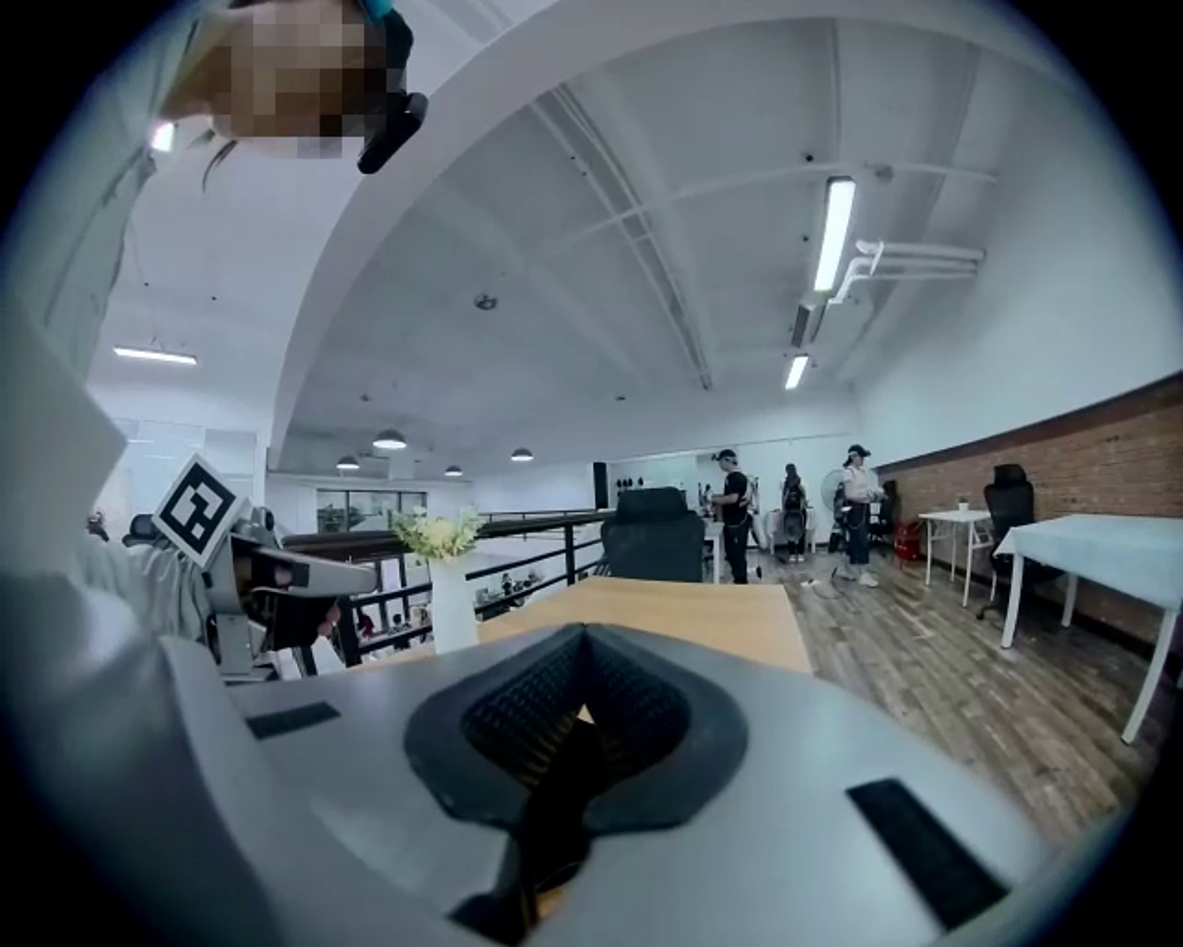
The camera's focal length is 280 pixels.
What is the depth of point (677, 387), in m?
5.338
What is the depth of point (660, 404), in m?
5.537
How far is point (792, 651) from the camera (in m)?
0.441
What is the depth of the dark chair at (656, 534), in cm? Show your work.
Real span: about 48.9 cm
Edges: (601, 534), (703, 534)
Span in the image = 703 - 601 = 102 px
Distance from the camera = focal length * real span / span in the image = 280 * 48.9 / 102 = 134.2 cm
